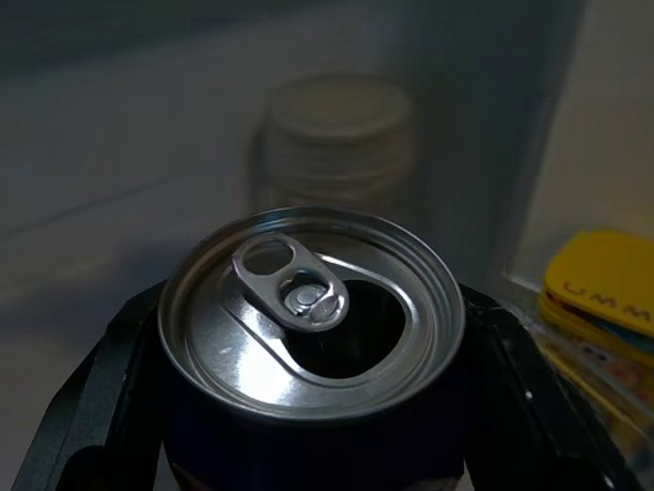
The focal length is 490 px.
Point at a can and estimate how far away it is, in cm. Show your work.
Pixel: (306, 346)
Endpoints: (168, 371), (460, 367)
Apparent size = √((460 − 168)² + (371 − 367)²) = 292 px
Physical size ≈ 4.6 cm
Distance from the camera = focal length × physical size / apparent size = 490 × 4.6 / 292 = 7.7 cm
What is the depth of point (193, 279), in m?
0.083
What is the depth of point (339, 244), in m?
0.087
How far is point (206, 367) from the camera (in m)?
0.073
